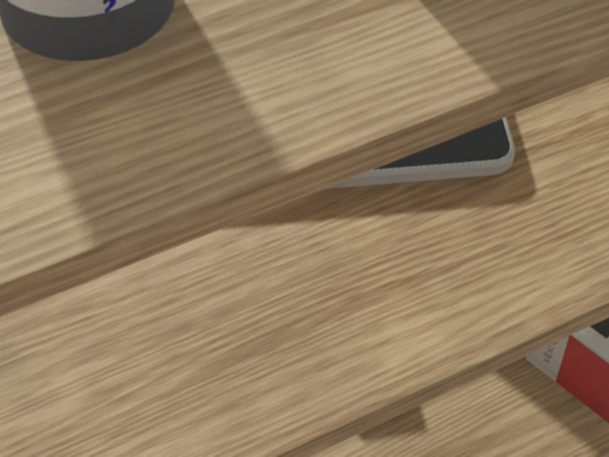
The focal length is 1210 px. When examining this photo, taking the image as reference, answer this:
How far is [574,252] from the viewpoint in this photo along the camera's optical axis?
44.6cm

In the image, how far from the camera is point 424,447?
0.547m

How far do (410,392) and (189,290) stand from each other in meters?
0.088

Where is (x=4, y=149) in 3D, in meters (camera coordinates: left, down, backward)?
(0.073, -0.019, -0.295)

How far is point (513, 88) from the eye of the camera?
0.309 metres

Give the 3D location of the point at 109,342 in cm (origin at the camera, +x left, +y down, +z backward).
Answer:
(6.8, 4.0, -42.2)

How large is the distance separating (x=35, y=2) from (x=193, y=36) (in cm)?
4.3

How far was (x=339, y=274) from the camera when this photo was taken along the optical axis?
1.443 ft

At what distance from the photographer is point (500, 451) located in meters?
0.545

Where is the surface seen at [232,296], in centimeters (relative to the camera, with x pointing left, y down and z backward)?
(2.6, 2.4, -43.4)

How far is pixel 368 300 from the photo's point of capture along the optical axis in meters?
0.432

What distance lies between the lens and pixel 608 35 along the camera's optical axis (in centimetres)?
32.0

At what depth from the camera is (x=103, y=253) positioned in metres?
0.279

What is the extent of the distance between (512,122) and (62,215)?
25.2cm

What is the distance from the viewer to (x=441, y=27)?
32.3cm

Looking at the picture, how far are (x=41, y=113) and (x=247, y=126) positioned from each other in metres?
0.052
